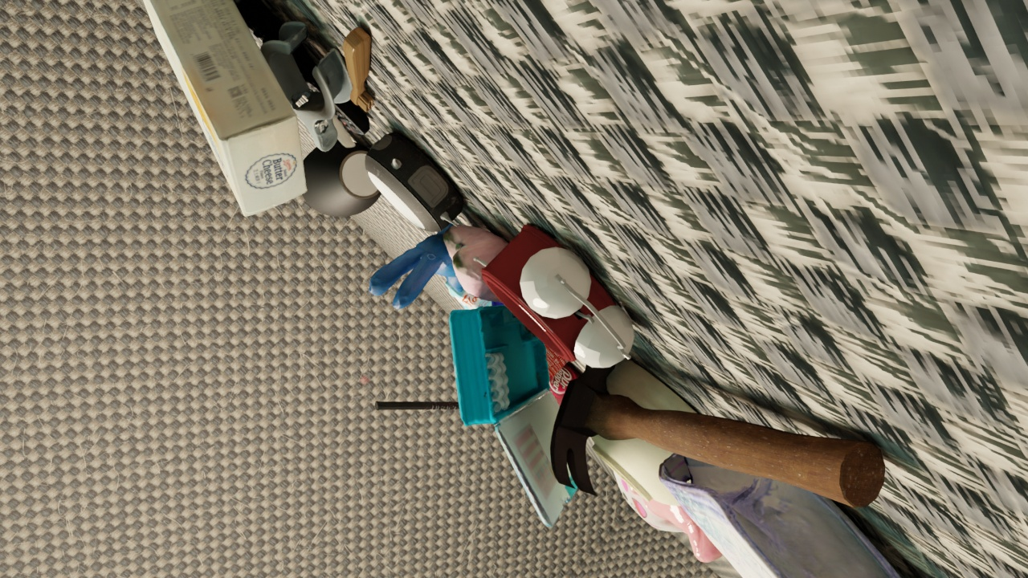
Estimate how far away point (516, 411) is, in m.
0.637
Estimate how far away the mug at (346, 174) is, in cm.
81.4
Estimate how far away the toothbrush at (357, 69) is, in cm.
50.3
